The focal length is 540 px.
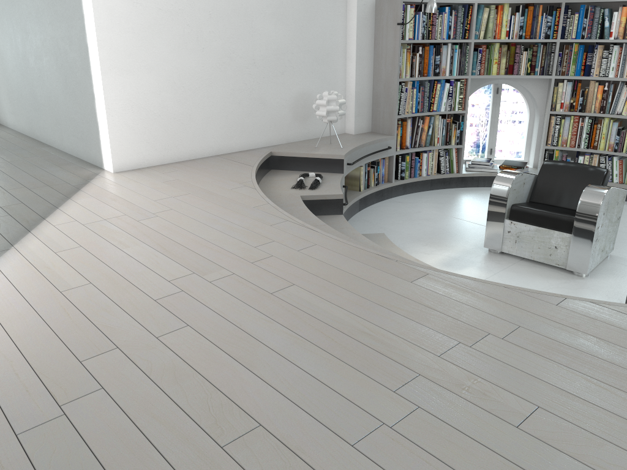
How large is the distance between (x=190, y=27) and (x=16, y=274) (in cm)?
269

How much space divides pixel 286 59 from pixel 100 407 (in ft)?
13.6

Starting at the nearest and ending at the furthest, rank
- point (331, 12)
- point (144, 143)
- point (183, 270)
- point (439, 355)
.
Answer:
point (439, 355) → point (183, 270) → point (144, 143) → point (331, 12)

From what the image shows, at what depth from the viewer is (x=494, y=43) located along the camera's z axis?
599 centimetres

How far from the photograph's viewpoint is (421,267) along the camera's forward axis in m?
2.56

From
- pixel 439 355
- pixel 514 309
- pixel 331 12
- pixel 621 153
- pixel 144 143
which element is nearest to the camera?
pixel 439 355

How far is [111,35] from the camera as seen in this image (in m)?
4.03

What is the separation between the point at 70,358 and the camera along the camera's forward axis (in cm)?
185

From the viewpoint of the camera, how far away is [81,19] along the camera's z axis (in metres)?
4.08

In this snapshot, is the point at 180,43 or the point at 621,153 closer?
the point at 180,43

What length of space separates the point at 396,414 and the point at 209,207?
216 cm

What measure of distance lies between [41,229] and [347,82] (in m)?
3.62

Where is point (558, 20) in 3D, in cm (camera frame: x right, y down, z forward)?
(261, -211, 578)

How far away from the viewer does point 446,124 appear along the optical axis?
6139 millimetres

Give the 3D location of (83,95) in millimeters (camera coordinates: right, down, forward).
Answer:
(-1858, -999, 4386)

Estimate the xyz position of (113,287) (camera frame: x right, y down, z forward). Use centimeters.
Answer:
(-87, 30, 236)

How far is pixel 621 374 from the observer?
1.76 metres

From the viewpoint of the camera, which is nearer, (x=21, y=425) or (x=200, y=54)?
(x=21, y=425)

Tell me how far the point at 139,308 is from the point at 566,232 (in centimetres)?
321

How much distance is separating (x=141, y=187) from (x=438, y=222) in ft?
9.20

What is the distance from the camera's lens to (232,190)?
3799mm

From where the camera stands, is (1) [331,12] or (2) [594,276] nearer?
(2) [594,276]

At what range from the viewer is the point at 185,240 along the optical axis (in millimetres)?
2898
